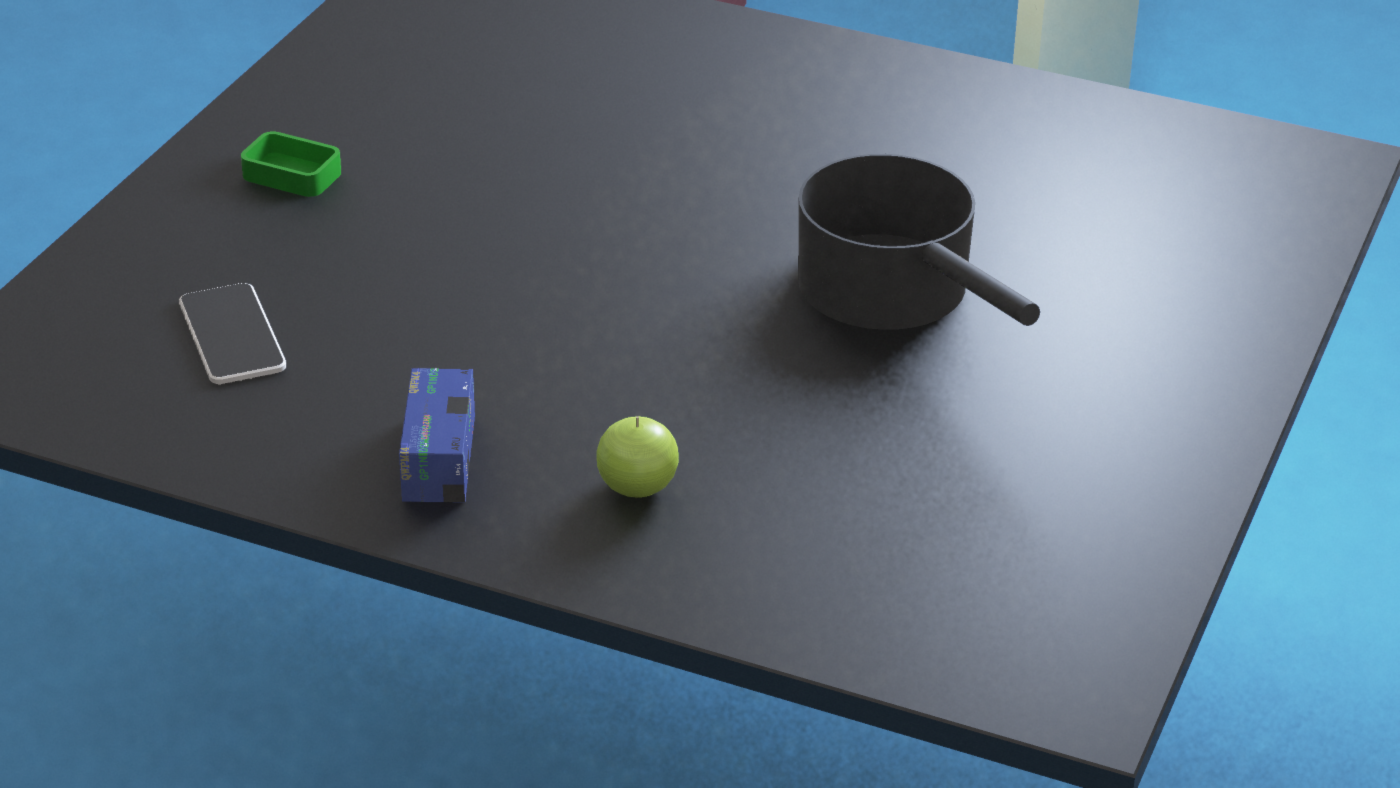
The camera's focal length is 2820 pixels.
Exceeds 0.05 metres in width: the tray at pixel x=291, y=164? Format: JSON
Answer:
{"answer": true}
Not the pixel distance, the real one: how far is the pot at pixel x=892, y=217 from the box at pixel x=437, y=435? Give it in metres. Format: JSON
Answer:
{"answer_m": 0.59}
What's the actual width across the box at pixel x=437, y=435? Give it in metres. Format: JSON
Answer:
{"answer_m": 0.06}
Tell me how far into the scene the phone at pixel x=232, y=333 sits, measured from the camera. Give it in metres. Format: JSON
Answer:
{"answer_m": 2.67}
